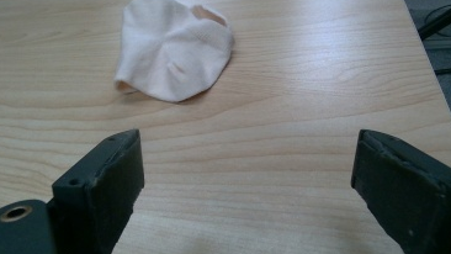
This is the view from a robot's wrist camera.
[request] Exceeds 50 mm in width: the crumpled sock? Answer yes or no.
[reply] Yes.
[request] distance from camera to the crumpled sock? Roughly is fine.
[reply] Approx. 196 mm.
